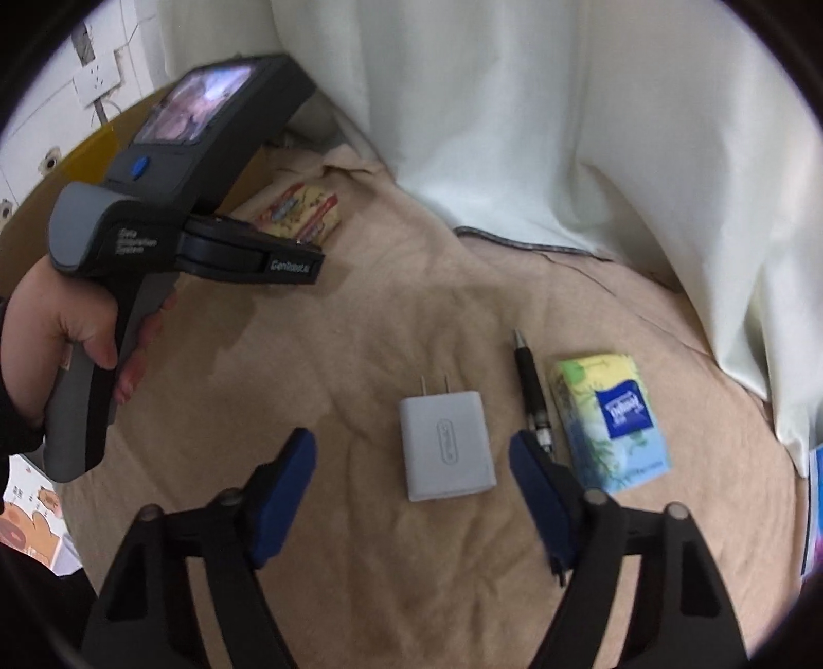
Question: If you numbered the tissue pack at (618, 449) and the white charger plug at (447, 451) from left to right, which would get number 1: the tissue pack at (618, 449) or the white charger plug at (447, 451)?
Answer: the white charger plug

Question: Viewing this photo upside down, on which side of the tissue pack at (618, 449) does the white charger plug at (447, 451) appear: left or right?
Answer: right

